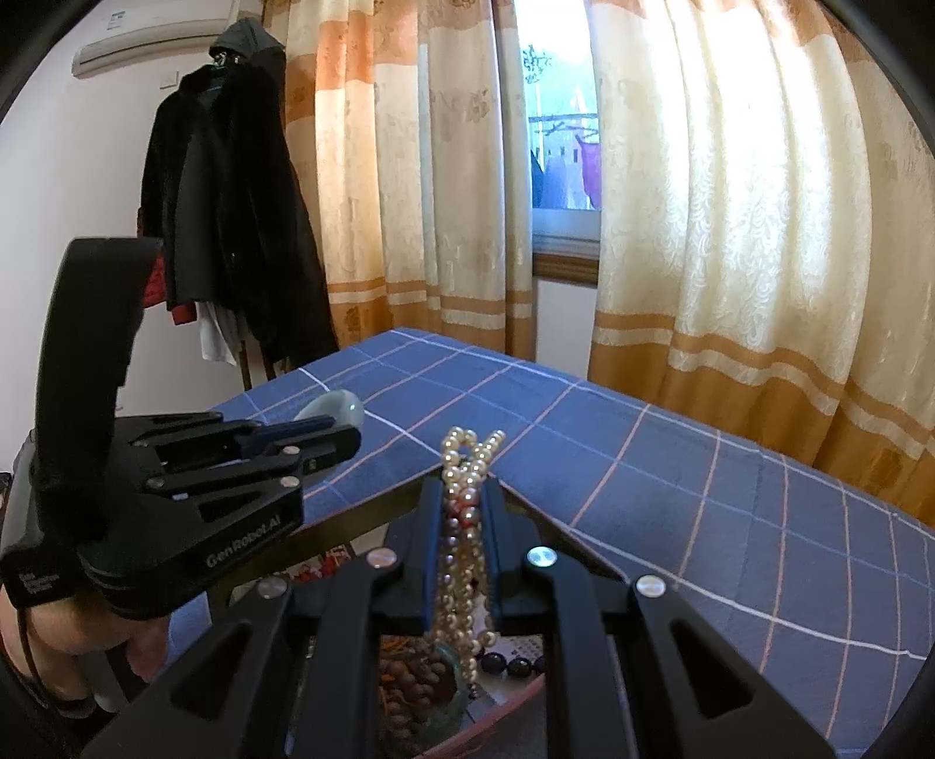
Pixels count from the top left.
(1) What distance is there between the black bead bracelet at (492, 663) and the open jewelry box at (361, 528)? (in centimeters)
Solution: 12.2
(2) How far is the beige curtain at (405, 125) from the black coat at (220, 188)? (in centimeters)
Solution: 51.8
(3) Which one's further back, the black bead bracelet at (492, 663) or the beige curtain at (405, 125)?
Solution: beige curtain
